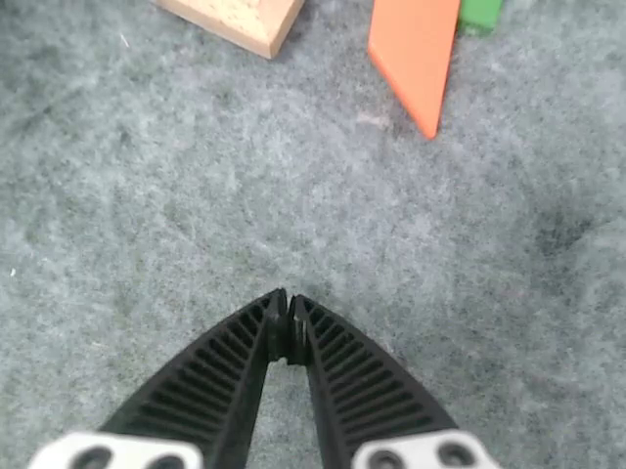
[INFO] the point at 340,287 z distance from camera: 6.1 in
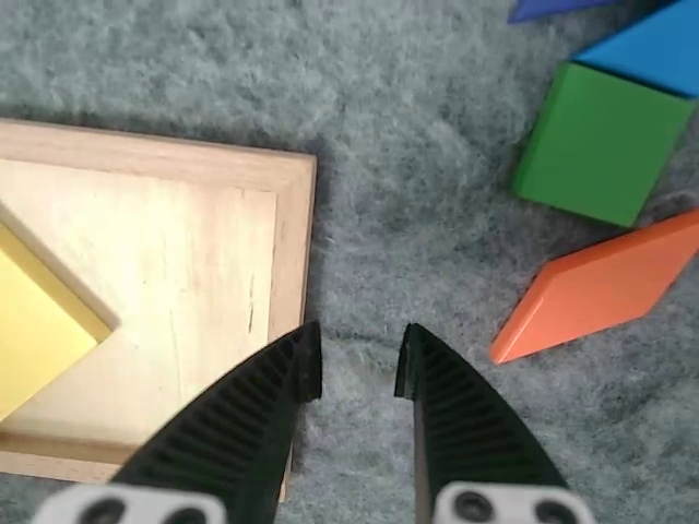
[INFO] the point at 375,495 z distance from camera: 7.3 in
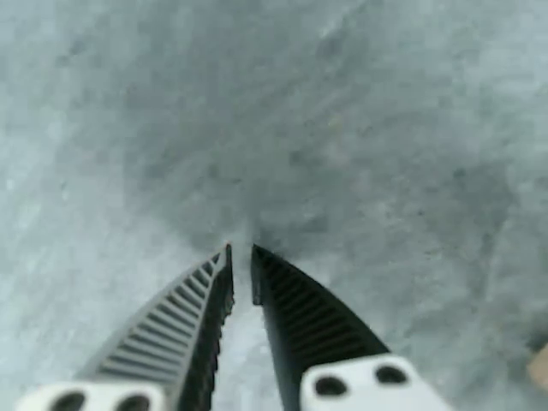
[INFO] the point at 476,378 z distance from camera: 5.5 in
